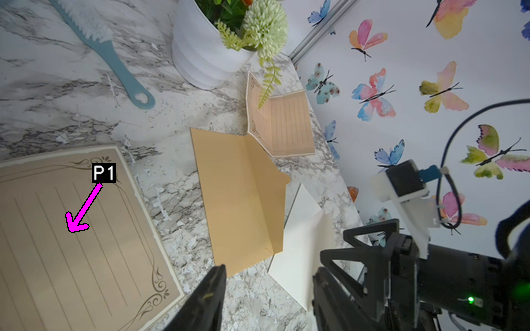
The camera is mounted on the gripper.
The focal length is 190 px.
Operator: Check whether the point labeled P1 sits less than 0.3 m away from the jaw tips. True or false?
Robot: true
